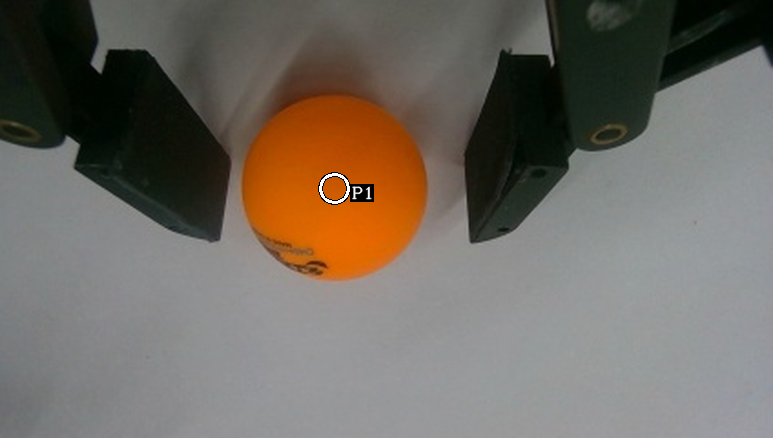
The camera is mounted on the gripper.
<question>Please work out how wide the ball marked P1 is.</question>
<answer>approx. 3.7 centimeters</answer>
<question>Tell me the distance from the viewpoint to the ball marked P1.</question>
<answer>approx. 7.4 centimeters</answer>
